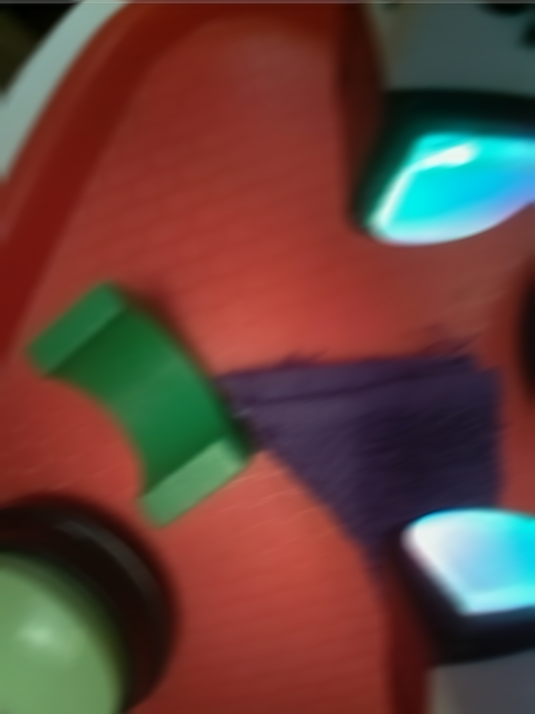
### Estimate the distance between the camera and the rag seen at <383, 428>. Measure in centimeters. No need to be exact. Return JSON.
{"estimate_cm": 10}

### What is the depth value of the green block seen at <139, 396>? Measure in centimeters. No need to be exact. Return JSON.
{"estimate_cm": 11}

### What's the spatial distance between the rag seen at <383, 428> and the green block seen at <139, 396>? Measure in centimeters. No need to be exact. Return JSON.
{"estimate_cm": 7}

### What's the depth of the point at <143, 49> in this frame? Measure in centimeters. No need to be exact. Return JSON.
{"estimate_cm": 11}

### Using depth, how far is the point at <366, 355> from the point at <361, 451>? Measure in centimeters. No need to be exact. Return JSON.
{"estimate_cm": 3}

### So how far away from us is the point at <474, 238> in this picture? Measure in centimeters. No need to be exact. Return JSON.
{"estimate_cm": 11}

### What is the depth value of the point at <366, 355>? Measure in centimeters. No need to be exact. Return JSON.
{"estimate_cm": 12}

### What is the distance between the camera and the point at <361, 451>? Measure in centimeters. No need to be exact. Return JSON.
{"estimate_cm": 11}

